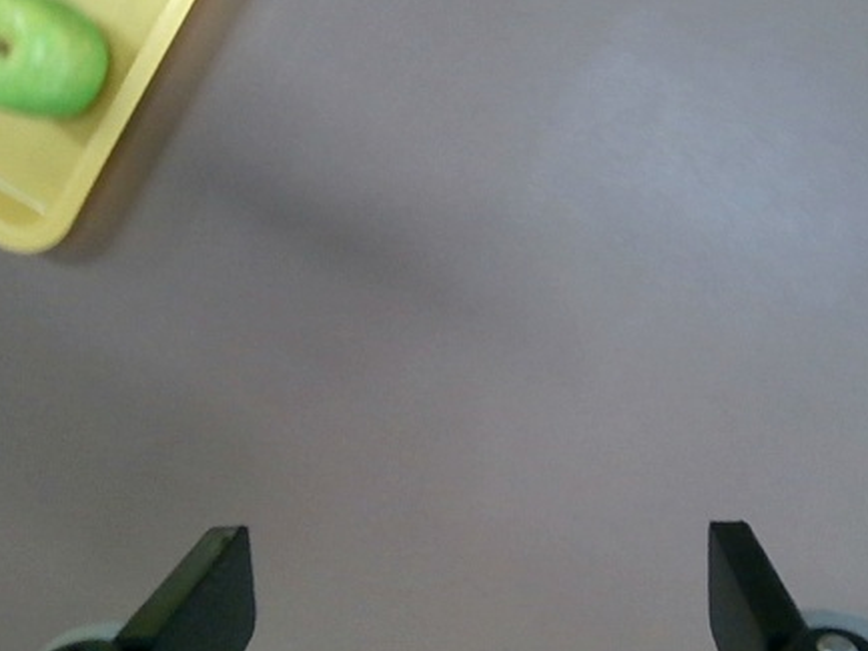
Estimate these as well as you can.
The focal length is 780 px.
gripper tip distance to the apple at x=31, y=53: 17.3in
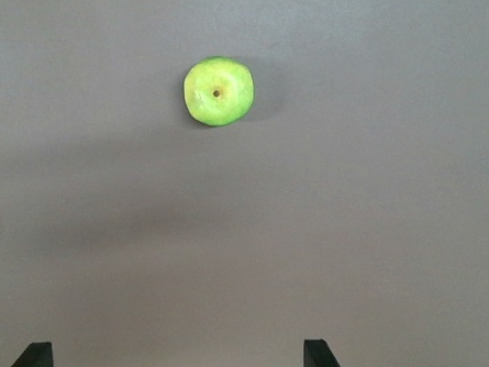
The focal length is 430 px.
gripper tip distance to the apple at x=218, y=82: 12.9in
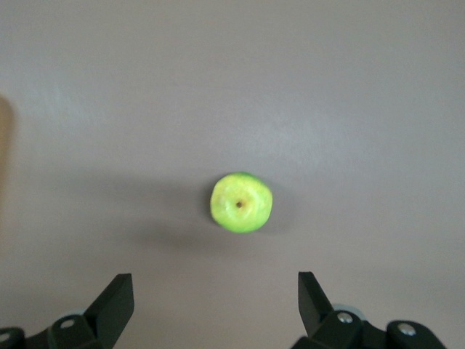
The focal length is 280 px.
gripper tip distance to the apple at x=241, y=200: 6.5in
